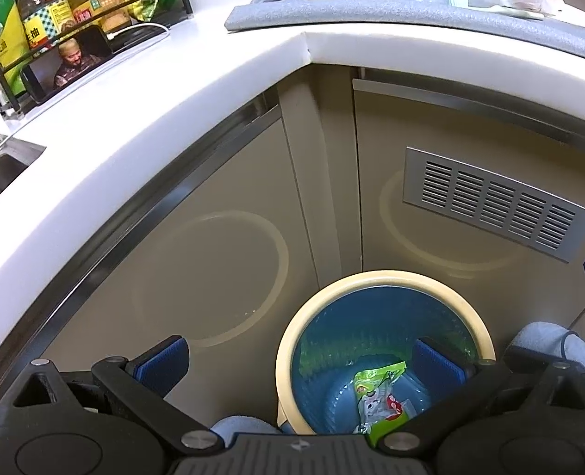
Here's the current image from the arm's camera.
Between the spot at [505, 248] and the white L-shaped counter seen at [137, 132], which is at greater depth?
spot at [505, 248]

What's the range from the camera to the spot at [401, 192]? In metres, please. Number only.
0.412

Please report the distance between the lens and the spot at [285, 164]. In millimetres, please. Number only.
372

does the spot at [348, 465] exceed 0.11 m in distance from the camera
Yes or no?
No

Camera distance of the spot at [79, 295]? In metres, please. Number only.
0.201

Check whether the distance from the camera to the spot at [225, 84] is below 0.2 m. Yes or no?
No

